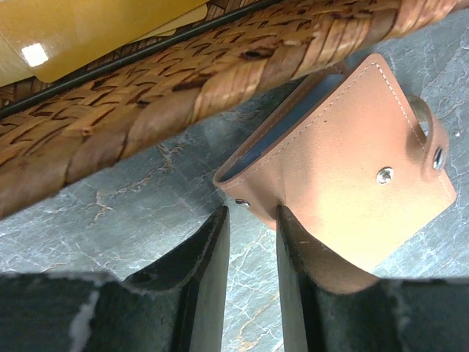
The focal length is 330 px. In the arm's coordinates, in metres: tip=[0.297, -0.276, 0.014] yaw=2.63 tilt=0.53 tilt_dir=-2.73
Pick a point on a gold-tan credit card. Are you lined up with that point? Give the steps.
Gold-tan credit card: pixel (45, 27)
Where the gripper would land: (251, 212)
Offset right in the image ≈ -0.063 m
Offset up in the image ≈ 0.079 m
Image right, in the arm's axes = (cos(yaw), sin(yaw)) = (cos(2.63), sin(2.63)) = (-0.872, 0.490)
Image up, in the arm's axes = (-sin(yaw), cos(yaw)) = (-0.490, -0.872)
Move = offset right · image right + offset up · image up = -0.063 · (-0.872, 0.490) + 0.079 · (-0.490, -0.872) = (0.016, -0.100) m
Goal = tip + move = (0.297, -0.276) + (0.016, -0.100) = (0.313, -0.376) m
Length of the move = √(0.016² + (-0.100)²) = 0.101 m
Lined up (within 0.02 m)? 0.101 ≥ 0.02, so no
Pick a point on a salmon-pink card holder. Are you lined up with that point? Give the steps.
Salmon-pink card holder: pixel (353, 163)
Where the gripper would land: (251, 212)
Offset right in the image ≈ 0.041 m
Offset up in the image ≈ 0.025 m
Image right, in the arm's axes = (cos(yaw), sin(yaw)) = (cos(2.63), sin(2.63)) = (-0.872, 0.490)
Image up, in the arm's axes = (-sin(yaw), cos(yaw)) = (-0.490, -0.872)
Move = offset right · image right + offset up · image up = 0.041 · (-0.872, 0.490) + 0.025 · (-0.490, -0.872) = (-0.048, -0.002) m
Goal = tip + move = (0.297, -0.276) + (-0.048, -0.002) = (0.249, -0.278) m
Length of the move = √((-0.048)² + (-0.002)²) = 0.048 m
Lined up (within 0.02 m)? 0.048 ≥ 0.02, so no
